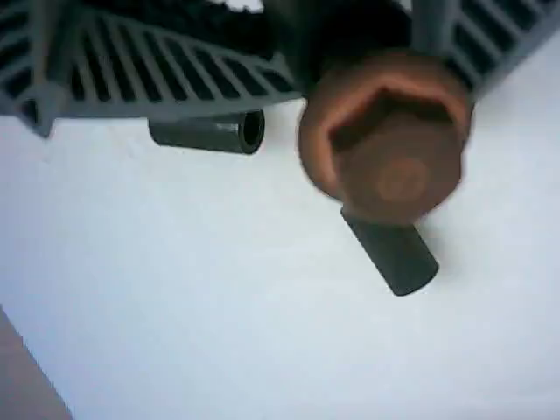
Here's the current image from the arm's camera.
**Question:** How far from the camera would you say the spot at (233, 367) is (cm)? Format: JSON
**Answer:** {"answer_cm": 21.8}

**Question:** More than 50 centimeters between the camera and the spot at (193, 311)? Format: JSON
**Answer:** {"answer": false}

**Question:** Distance, the spot at (171, 199) to the spot at (157, 277) (cm)? Format: JSON
**Answer:** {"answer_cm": 5.0}

